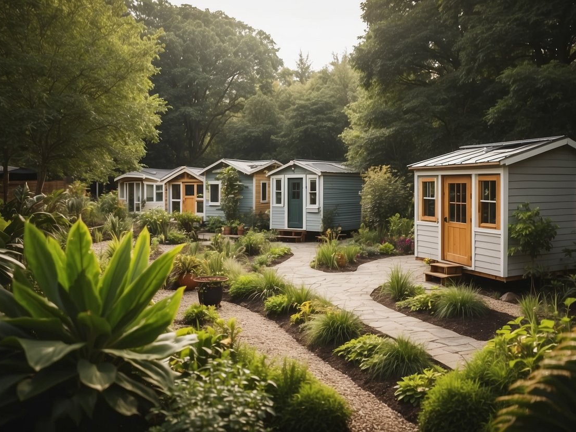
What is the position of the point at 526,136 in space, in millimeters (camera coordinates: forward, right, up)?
(14971, 7307, 2443)

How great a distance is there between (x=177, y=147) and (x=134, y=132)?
925 inches

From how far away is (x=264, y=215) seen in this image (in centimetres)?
2109

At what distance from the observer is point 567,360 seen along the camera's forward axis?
96.3 inches

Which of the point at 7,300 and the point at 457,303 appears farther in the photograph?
the point at 457,303

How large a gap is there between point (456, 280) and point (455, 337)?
387cm

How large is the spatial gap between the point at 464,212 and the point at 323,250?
3470mm

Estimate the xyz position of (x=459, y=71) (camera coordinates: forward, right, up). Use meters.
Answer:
(17.64, 6.20, 5.21)

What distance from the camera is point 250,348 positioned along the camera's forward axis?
4.88 metres

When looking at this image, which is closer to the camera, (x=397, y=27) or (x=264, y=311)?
(x=264, y=311)

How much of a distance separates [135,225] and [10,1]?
8170 mm

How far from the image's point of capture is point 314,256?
1328cm

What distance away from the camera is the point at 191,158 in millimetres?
38200

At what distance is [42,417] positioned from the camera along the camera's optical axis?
2.83 meters

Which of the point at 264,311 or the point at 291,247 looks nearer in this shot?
the point at 264,311

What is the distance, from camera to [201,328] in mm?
6199

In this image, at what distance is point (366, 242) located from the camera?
1546 centimetres

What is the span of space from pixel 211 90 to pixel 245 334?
107 ft

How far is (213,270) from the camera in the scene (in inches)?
392

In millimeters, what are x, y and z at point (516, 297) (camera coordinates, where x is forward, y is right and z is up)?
(8687, 4054, -1445)

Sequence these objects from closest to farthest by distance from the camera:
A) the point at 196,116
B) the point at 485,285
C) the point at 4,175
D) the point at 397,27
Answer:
the point at 485,285
the point at 4,175
the point at 397,27
the point at 196,116

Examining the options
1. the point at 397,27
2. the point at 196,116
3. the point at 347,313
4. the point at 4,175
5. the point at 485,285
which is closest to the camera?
the point at 347,313

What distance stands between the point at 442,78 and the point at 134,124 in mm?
11361
